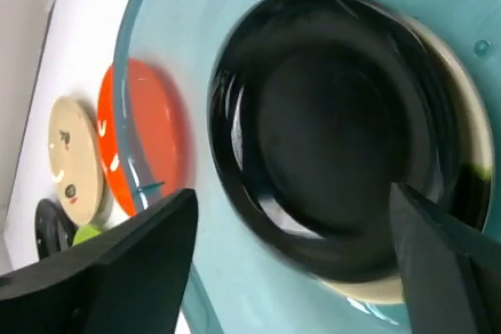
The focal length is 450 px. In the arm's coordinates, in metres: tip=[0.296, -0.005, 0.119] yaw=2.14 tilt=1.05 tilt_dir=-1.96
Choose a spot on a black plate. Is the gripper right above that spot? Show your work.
Black plate: at (324, 164)
Going straight down, the gripper lands at: (375, 178)
Offset right in the picture ≈ -0.024 m
Offset up in the picture ≈ 0.003 m
Picture right, in the arm's axes = (cos(yaw), sin(yaw)) = (cos(2.14), sin(2.14)) = (-0.539, 0.842)
Picture up, in the arm's axes = (-sin(yaw), cos(yaw)) = (-0.842, -0.539)
Move = offset right · picture right + offset up · picture up = -0.024 · (-0.539, 0.842) + 0.003 · (-0.842, -0.539) = (0.010, -0.022) m
Target = tip + move = (0.296, -0.005) + (0.010, -0.022) = (0.306, -0.027) m
Length of the move = √(0.010² + (-0.022)²) = 0.024 m
Lined up (within 0.02 m)? 0.024 ≥ 0.02, so no
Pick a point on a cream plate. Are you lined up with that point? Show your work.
Cream plate: at (477, 140)
Going straight down, the gripper lands at: (375, 178)
Offset right in the picture ≈ 0.031 m
Offset up in the picture ≈ 0.015 m
Picture right, in the arm's axes = (cos(yaw), sin(yaw)) = (cos(2.14), sin(2.14)) = (-0.539, 0.842)
Picture up, in the arm's axes = (-sin(yaw), cos(yaw)) = (-0.842, -0.539)
Move = offset right · picture right + offset up · picture up = 0.031 · (-0.539, 0.842) + 0.015 · (-0.842, -0.539) = (-0.029, 0.018) m
Target = tip + move = (0.296, -0.005) + (-0.029, 0.018) = (0.267, 0.013) m
Length of the move = √((-0.029)² + 0.018²) = 0.034 m
Lined up (within 0.02 m)? 0.034 ≥ 0.02, so no
